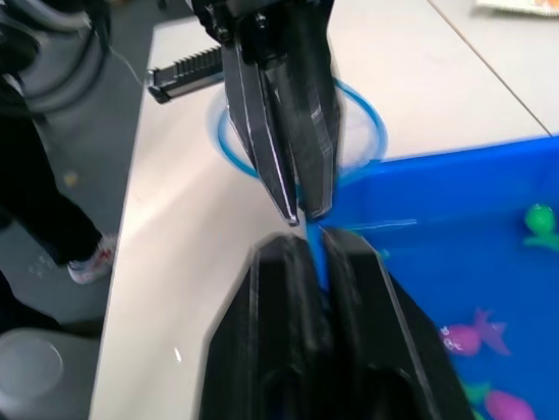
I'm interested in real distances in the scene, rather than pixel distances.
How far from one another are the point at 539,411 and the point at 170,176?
1.126 ft

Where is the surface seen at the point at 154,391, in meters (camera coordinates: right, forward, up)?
(-0.082, 0.258, -0.119)

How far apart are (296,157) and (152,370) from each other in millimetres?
217

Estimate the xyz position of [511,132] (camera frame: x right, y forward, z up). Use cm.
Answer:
(21.3, 36.1, 7.1)

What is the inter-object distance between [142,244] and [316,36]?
0.268 m

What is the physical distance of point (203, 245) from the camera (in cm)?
33.5

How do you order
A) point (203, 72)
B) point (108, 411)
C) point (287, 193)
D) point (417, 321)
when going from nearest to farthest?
point (417, 321)
point (287, 193)
point (203, 72)
point (108, 411)

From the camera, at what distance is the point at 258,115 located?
0.124 metres

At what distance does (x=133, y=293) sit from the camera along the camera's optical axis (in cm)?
31.3

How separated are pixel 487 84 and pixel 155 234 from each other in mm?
364

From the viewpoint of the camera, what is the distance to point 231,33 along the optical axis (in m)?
0.139

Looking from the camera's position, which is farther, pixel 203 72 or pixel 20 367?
pixel 20 367

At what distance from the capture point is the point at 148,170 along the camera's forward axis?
409 millimetres

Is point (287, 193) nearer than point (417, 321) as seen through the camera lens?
No

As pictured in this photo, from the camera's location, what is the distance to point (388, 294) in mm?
67

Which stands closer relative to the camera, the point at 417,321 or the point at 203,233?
the point at 417,321

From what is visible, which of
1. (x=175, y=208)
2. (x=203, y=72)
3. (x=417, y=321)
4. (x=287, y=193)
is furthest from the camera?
(x=175, y=208)

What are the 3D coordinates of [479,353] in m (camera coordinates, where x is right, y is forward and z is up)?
(0.115, 0.224, -0.083)

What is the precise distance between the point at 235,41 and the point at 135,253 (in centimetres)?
24.8

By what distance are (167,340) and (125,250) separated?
10.2cm

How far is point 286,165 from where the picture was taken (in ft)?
0.373

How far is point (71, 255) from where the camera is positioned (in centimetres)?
106.6

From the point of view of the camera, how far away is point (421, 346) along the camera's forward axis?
2.37 inches
